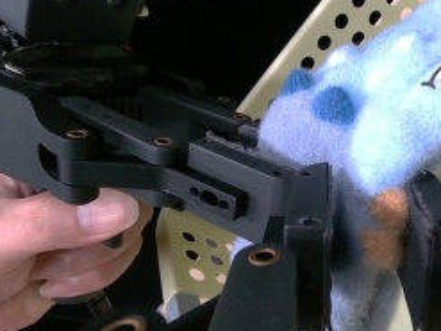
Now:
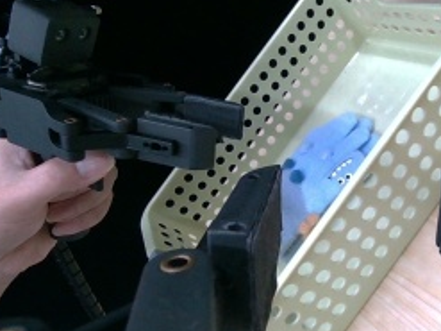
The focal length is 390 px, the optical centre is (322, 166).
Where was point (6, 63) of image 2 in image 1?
moved
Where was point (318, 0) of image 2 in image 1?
out of view
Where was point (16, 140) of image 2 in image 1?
moved
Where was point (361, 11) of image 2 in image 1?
out of view
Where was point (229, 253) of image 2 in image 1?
on the gripper
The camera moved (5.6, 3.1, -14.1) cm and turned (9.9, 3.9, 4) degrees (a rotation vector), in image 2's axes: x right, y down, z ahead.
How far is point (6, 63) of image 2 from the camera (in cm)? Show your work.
In image 1: it moved, so can't triangulate
Depth ≈ 21.8 cm
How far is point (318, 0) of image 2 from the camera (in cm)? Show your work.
In image 1: out of view, so can't triangulate
Depth ≈ 37.9 cm
